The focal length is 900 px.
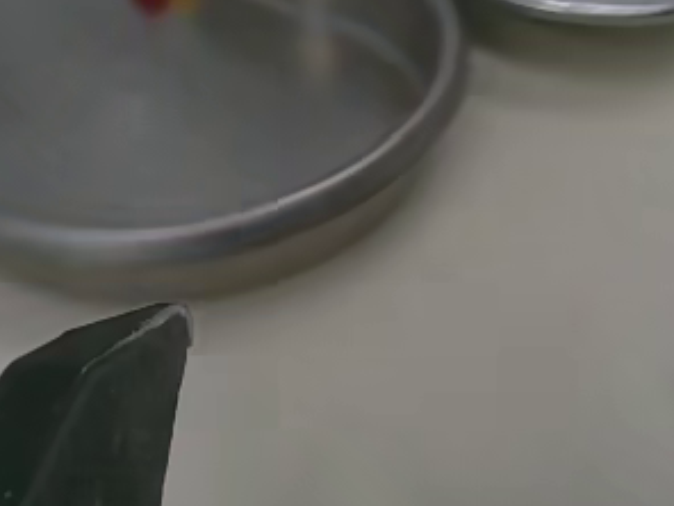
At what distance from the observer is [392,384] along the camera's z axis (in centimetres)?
13.8

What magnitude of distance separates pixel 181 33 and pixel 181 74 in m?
0.01

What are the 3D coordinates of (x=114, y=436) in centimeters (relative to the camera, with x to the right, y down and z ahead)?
(-1.9, 1.6, 8.1)

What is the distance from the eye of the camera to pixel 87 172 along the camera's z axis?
16.9cm

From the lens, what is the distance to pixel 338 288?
0.15 m

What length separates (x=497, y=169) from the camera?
0.539 feet

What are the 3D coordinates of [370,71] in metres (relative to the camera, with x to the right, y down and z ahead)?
(0.007, -0.037, 0.181)

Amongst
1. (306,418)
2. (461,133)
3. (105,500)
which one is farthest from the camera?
(461,133)

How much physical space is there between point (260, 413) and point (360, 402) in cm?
1.5

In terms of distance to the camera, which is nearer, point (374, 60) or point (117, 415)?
point (117, 415)

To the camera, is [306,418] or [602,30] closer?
[306,418]

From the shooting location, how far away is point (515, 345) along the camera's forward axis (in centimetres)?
14.2

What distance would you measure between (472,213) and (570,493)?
5.4 centimetres

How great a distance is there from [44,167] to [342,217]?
5.8cm

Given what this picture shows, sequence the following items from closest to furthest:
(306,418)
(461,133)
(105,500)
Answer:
(105,500) < (306,418) < (461,133)

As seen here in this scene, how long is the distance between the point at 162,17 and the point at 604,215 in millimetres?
105

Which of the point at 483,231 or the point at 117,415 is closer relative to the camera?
the point at 117,415

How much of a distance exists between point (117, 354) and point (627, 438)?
0.265 feet

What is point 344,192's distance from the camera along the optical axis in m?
0.15

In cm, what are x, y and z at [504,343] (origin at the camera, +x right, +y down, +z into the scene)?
(2.7, 1.4, 14.3)

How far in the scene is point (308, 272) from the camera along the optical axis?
0.15 meters

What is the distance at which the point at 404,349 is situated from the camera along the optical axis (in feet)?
0.47

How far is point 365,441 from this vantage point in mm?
130
